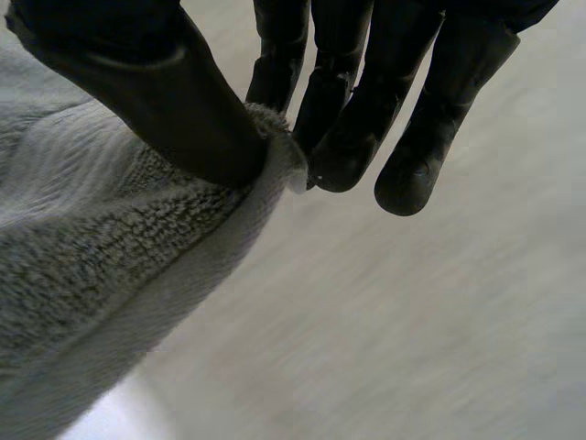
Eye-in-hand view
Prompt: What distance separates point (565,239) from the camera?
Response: Maybe 48.6 cm.

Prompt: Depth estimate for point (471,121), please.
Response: I'd estimate 52.8 cm.

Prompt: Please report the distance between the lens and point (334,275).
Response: 53.1 cm, roughly.

